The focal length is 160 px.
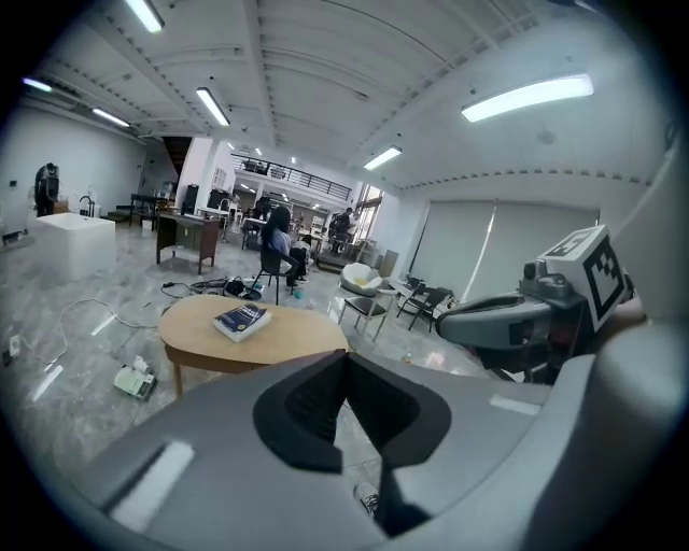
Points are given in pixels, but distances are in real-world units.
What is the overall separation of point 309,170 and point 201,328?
223.58 inches

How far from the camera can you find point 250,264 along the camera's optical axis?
292.2 centimetres

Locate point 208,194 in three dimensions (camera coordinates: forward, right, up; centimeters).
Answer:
(333.0, -358.8, 208.2)

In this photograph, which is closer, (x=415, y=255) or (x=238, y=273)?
(x=238, y=273)

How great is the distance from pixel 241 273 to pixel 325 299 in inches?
56.03

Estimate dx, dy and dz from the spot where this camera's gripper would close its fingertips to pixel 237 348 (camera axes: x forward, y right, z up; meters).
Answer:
(0.499, -0.479, -0.283)

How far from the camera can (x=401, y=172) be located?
3.583 metres

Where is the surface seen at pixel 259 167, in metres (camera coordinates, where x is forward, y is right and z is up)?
(4.686, -2.890, 3.642)

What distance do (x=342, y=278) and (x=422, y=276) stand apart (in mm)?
2022

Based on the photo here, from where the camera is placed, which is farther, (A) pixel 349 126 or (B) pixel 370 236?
(B) pixel 370 236

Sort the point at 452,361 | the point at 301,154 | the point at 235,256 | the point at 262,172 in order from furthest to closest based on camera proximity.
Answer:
the point at 262,172 → the point at 301,154 → the point at 235,256 → the point at 452,361

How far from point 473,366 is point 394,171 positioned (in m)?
4.361

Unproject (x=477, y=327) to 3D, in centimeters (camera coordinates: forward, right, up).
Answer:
(11.4, 11.5, -4.8)

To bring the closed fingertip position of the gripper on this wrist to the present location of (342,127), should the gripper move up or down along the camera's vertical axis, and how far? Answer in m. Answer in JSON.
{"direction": "up", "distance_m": 2.706}

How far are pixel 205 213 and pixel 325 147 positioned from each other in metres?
3.466

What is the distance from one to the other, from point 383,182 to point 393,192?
455mm

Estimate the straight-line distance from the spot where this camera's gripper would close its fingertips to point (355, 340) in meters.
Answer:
1.773

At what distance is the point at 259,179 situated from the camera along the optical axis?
4.744 m

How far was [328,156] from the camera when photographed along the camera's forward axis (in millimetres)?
3786

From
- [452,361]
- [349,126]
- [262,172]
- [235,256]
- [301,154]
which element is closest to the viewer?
[452,361]

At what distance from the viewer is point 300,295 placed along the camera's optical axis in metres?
2.356

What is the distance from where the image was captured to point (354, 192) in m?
5.283

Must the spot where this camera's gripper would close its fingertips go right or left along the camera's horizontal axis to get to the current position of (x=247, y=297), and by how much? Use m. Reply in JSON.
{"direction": "left", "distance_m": 1.079}

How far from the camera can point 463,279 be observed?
2.771 m

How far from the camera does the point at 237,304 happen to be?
0.901m

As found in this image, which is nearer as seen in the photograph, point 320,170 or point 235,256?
point 235,256

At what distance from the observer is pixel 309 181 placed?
4.972 meters
